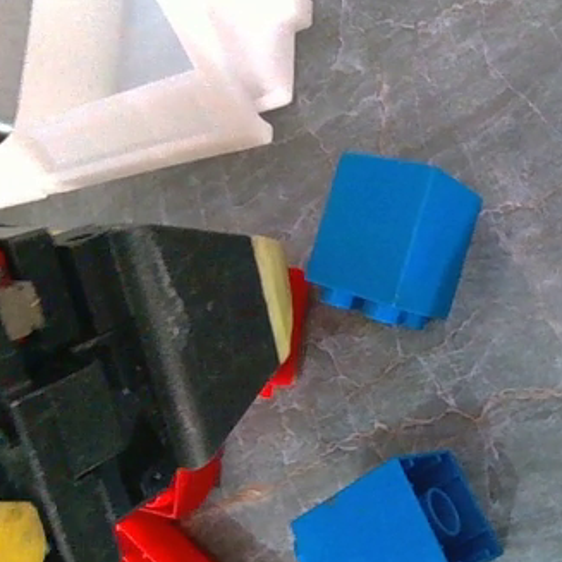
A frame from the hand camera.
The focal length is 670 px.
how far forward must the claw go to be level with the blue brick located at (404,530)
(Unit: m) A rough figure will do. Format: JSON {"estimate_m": 0.05}
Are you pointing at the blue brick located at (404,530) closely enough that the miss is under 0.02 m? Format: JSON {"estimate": false}
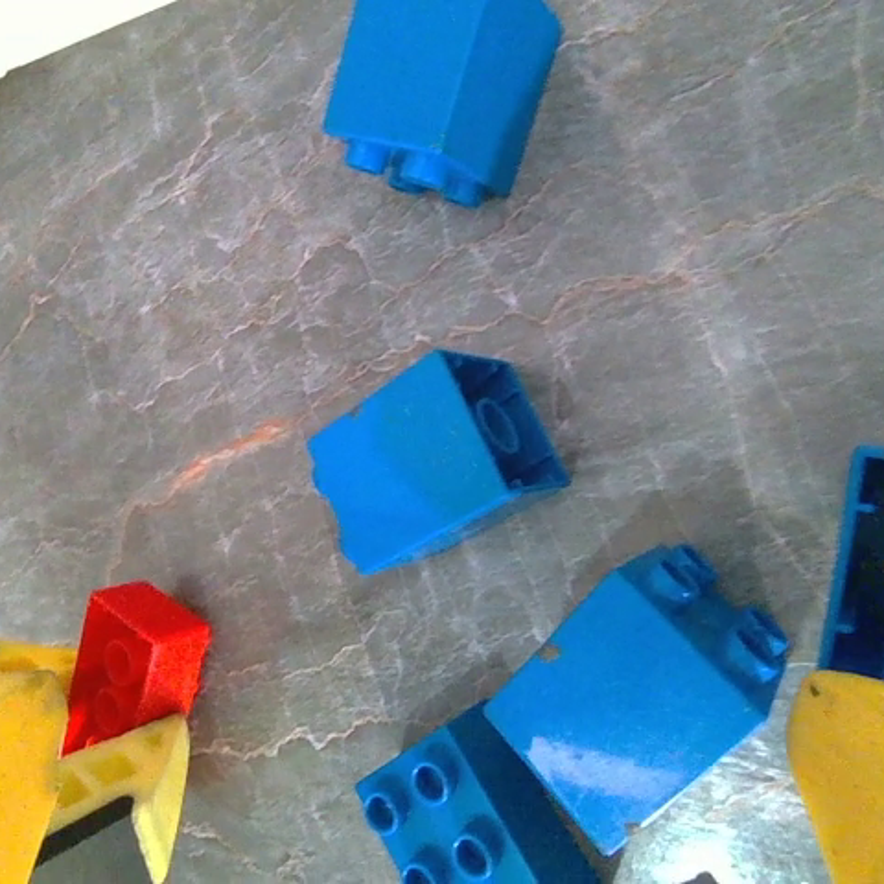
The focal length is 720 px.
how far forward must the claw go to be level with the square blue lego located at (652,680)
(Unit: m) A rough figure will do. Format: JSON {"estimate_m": 0.02}
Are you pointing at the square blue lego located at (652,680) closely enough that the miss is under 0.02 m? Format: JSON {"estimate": false}
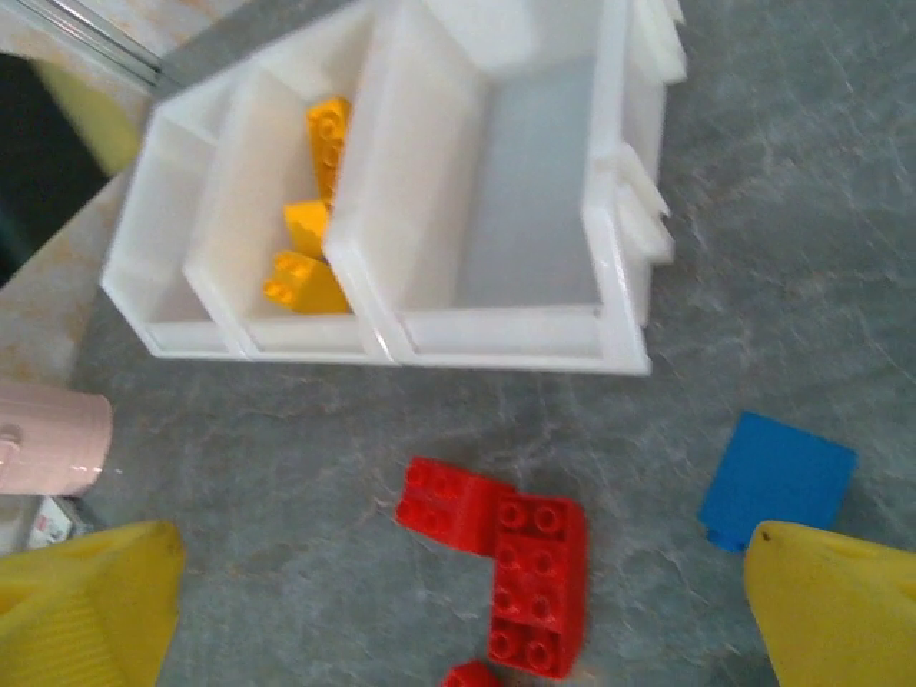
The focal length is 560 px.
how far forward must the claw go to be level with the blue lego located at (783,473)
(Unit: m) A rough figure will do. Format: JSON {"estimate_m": 0.06}
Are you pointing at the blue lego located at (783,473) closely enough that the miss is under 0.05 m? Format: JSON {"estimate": false}
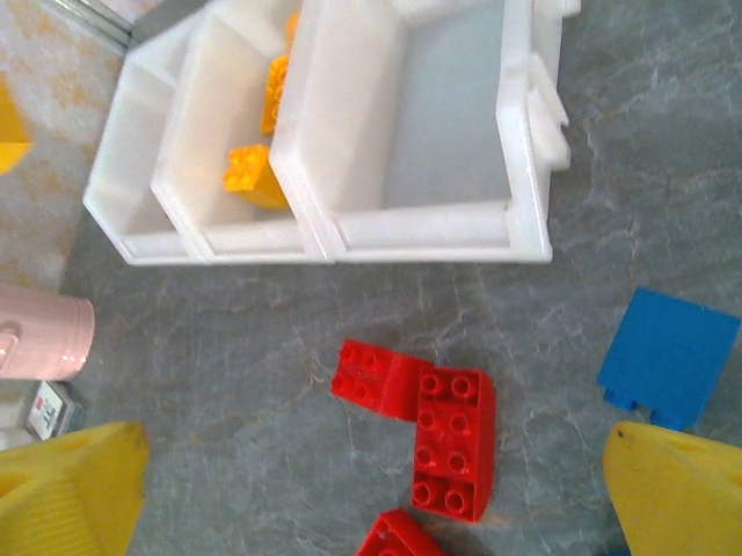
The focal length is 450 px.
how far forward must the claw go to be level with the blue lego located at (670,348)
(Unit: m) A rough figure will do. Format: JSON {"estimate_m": 0.06}
